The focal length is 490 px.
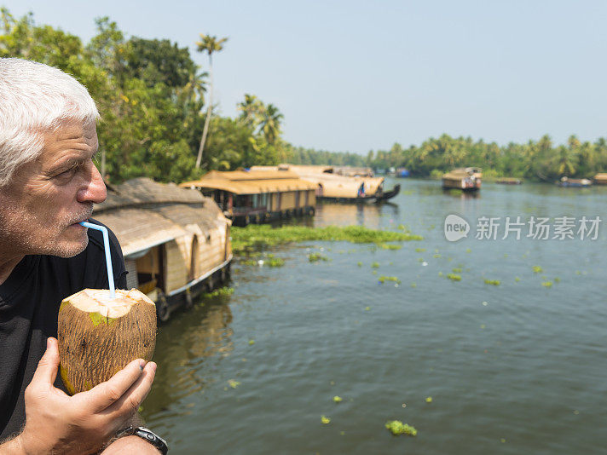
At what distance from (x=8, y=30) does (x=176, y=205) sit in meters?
6.34

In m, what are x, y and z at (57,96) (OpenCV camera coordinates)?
(-0.59, -0.31, 1.16)

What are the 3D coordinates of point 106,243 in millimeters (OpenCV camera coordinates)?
(-569, 46, 1406)

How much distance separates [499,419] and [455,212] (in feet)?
114

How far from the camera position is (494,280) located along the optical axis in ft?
59.9

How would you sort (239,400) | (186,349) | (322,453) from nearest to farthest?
(322,453)
(239,400)
(186,349)

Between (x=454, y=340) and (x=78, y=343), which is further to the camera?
(x=454, y=340)

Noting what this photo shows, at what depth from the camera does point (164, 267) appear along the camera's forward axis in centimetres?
1244

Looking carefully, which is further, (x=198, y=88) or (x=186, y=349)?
(x=198, y=88)

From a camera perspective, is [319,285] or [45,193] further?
[319,285]

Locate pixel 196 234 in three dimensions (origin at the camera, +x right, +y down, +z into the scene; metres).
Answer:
(-2.97, 0.20, 13.51)

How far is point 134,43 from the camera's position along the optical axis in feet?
116

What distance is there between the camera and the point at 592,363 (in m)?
11.5

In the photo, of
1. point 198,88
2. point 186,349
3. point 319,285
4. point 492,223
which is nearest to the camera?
point 186,349

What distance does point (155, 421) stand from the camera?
340 inches

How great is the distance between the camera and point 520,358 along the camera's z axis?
37.9 ft

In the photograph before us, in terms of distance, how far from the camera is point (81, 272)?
150 centimetres

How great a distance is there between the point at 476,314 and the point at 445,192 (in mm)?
54855

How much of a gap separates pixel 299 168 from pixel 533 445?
1813 inches

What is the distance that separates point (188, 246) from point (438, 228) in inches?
871

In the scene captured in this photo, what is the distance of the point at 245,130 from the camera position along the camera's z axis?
142ft

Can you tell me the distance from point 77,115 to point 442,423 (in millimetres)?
9040

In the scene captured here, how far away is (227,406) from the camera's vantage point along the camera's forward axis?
9.14m
